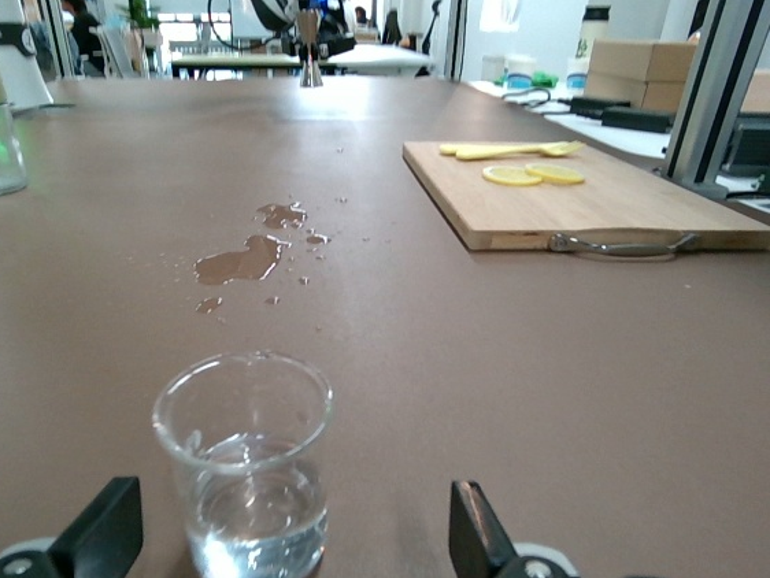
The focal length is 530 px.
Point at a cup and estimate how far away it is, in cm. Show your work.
Pixel: (241, 419)
Edge pixels: (174, 478), (319, 478)
Apparent size = 319 - 174 = 145 px
True size: about 5.3 cm
Distance from the camera = focal length * true size / apparent size = 530 * 5.3 / 145 = 19.4 cm
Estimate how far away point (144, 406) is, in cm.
23.6
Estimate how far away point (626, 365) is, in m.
0.27
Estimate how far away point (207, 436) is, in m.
0.20
